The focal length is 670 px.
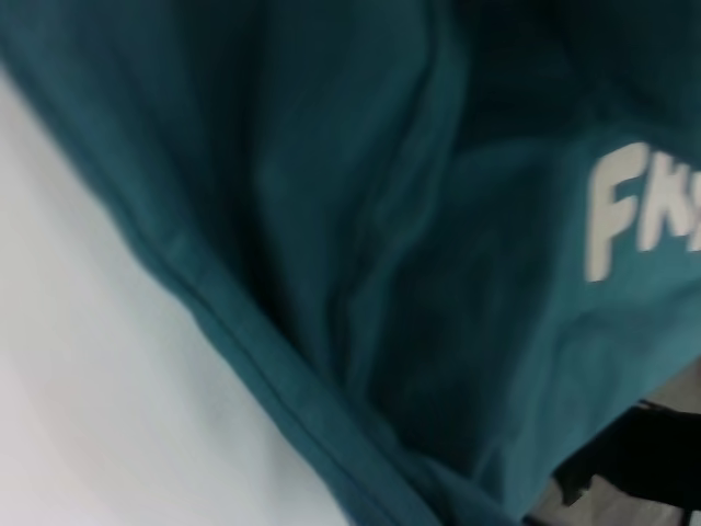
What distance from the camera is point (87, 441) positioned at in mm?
138

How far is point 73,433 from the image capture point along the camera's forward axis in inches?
5.36
